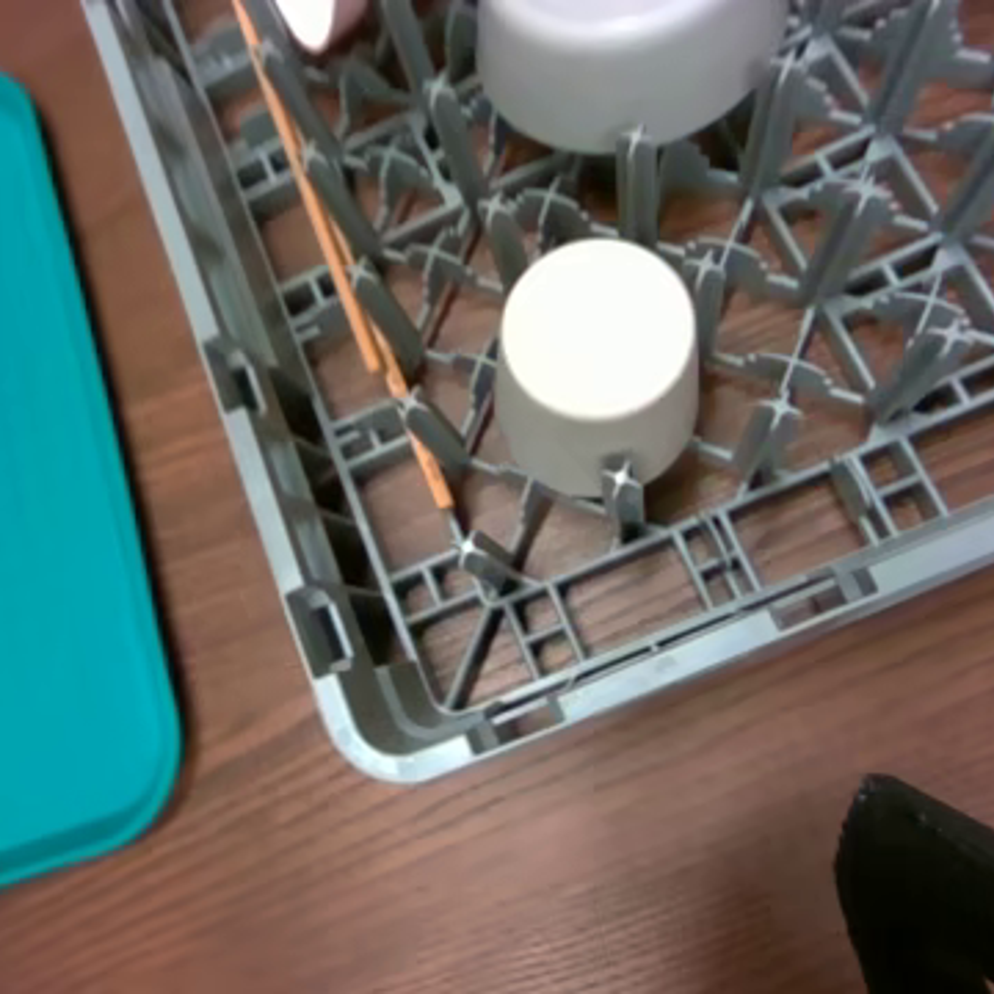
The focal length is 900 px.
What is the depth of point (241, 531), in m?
0.409
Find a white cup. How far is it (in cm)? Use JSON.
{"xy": [597, 354], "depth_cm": 26.2}
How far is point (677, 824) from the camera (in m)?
0.340
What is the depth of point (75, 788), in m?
0.402
